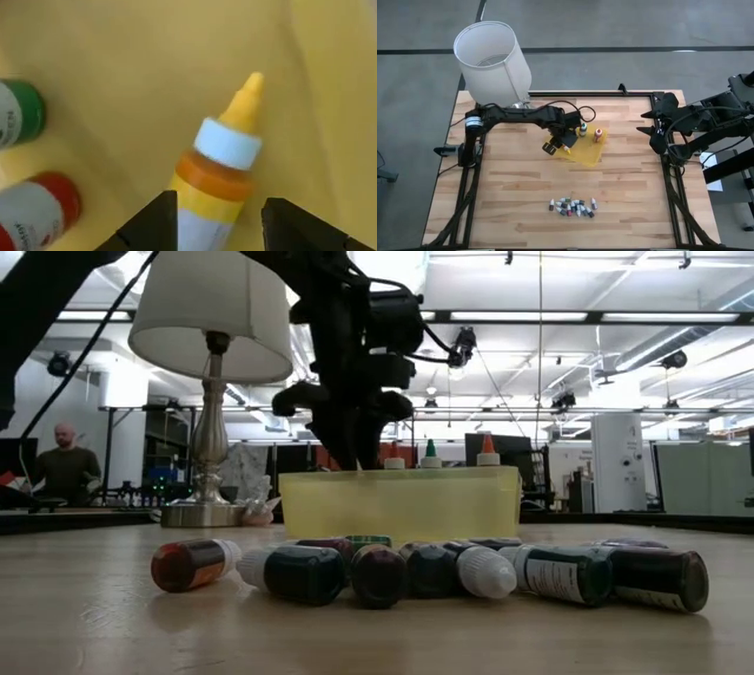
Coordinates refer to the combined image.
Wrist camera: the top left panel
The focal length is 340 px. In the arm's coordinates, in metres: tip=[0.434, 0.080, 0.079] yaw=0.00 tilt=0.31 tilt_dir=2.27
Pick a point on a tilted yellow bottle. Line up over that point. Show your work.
Tilted yellow bottle: at (211, 192)
Where the gripper would land: (234, 184)
Gap right in the image ≈ -0.009 m
Gap up in the image ≈ -0.003 m
Image right, in the arm's axes = (cos(yaw), sin(yaw)) = (cos(0.00), sin(0.00)) = (1.000, 0.000)
Image up, in the arm's axes = (-sin(yaw), cos(yaw)) = (0.000, 1.000)
Move = gap right · image right + gap up · image up = -0.009 · (1.000, 0.000) + (-0.003) · (0.000, 1.000) = (-0.009, -0.003) m
Goal = tip + move = (0.434, 0.080) + (-0.009, -0.003) = (0.425, 0.077) m
Distance to move = √((-0.009)² + (-0.003)²) = 0.009 m
Lined up already (within 0.02 m)? 0.009 < 0.02, so yes
